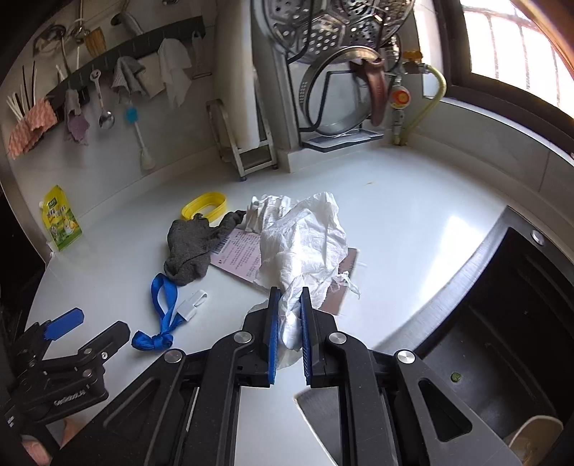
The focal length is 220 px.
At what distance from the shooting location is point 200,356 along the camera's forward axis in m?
0.07

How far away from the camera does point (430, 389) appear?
50 mm

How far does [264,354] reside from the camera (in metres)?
0.07

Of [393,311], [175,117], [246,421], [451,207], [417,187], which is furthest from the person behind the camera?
[175,117]

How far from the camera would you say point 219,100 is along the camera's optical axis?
32.5cm

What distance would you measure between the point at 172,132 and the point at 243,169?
0.898 feet

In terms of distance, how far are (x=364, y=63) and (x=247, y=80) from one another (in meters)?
0.17

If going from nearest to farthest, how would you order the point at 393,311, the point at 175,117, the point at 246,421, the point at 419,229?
1. the point at 246,421
2. the point at 393,311
3. the point at 419,229
4. the point at 175,117

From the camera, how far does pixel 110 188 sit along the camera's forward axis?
453 millimetres

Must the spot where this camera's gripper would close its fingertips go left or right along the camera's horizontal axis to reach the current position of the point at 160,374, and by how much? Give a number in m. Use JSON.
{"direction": "left", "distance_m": 0.044}

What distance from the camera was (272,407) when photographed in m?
0.13

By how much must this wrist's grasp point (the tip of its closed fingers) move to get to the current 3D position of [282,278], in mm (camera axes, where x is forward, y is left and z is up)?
(-13, 4, 18)

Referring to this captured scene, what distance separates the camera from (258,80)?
32.3 cm

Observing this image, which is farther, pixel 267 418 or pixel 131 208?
pixel 131 208

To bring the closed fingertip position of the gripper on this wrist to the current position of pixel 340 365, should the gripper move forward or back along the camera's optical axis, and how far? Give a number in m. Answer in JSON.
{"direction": "back", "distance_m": 0.060}

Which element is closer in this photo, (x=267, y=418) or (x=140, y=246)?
(x=267, y=418)

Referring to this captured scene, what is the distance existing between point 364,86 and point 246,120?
0.634 feet

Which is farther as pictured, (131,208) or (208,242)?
(131,208)

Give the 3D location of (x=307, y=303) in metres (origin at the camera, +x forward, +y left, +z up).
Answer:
(0.102, -0.009, -0.028)

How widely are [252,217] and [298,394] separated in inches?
7.62

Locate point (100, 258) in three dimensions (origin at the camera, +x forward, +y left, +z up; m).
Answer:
(0.316, 0.370, -0.028)

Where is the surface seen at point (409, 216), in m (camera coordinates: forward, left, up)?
(0.262, -0.162, 0.037)

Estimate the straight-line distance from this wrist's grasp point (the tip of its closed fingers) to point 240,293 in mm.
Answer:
100

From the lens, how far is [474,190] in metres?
0.28

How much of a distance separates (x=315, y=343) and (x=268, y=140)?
0.39m

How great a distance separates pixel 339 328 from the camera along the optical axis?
0.17 metres

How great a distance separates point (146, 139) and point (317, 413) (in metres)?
0.64
